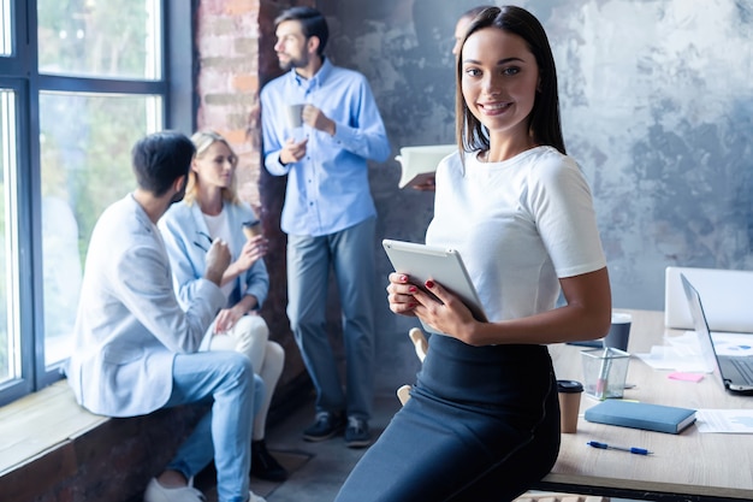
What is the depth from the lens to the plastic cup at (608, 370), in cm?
241.0
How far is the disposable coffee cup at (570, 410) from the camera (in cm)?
213.1
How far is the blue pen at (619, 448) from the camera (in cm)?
203.3
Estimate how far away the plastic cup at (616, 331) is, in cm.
284.8
